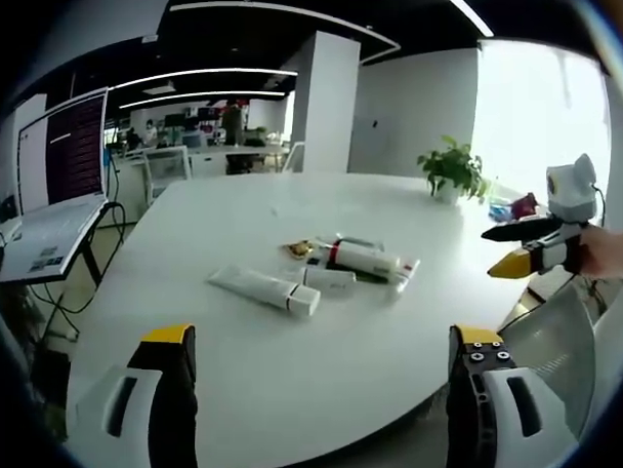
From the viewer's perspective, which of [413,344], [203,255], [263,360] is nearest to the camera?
[263,360]

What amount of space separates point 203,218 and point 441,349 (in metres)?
0.649

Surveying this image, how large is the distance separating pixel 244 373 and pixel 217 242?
0.326 metres

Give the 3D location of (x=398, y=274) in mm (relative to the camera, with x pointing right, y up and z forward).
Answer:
(152, -72, 356)

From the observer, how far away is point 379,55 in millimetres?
2705

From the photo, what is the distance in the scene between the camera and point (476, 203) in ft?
3.524

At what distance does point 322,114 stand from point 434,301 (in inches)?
116.02

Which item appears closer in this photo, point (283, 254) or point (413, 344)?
point (413, 344)

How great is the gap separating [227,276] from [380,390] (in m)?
0.301

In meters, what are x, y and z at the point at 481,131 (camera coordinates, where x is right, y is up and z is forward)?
(1.975, 1.195, 1.745)

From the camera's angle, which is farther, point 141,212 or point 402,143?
point 402,143

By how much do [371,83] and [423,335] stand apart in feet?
13.704

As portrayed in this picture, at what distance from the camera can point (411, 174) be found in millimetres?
2821

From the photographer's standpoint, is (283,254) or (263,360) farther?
(283,254)

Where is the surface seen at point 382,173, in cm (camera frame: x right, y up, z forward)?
(116.2, 98.3, 332.6)

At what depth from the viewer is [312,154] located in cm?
291.1

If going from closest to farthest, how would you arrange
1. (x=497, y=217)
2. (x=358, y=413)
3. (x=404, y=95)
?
(x=358, y=413), (x=497, y=217), (x=404, y=95)

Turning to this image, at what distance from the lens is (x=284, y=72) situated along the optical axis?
13.589 feet

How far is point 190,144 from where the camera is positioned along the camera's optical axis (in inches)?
131.09

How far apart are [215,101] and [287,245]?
20.710 ft

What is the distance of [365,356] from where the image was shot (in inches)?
9.42

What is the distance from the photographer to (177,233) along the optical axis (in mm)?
490

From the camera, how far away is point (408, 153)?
2.784 m
